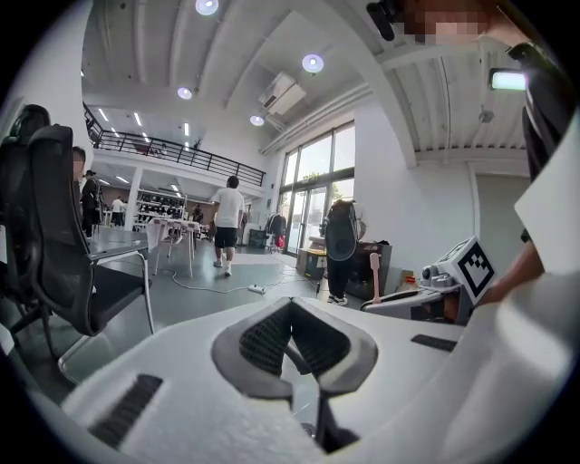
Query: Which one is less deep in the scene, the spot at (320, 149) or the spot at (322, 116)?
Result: Looking at the spot at (320, 149) and the spot at (322, 116), the camera sits closer to the spot at (322, 116).
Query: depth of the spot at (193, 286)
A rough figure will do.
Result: Measured from the camera, the spot at (193, 286) is 1.4 m away.
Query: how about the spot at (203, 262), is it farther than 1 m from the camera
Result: yes
